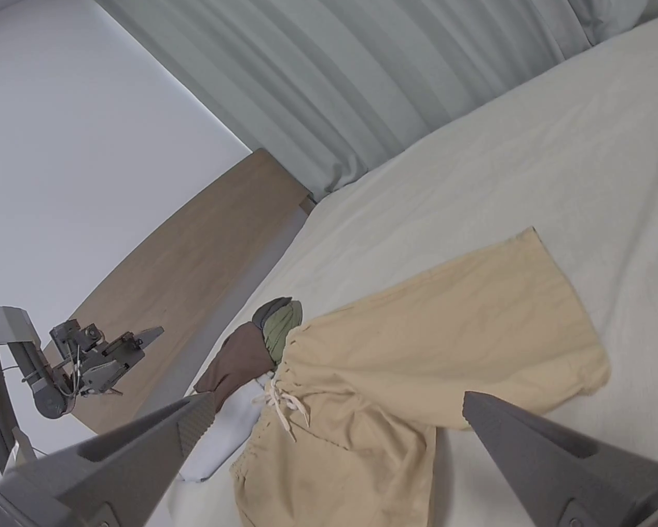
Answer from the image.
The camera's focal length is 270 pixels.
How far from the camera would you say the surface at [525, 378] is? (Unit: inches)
7.7 in
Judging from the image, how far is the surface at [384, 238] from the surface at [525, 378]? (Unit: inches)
17.8 in
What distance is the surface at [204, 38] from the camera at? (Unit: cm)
104.4 cm
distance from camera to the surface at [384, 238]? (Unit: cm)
61.5 cm
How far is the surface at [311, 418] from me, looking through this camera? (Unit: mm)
370 mm
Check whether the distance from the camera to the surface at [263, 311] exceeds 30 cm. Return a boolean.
true
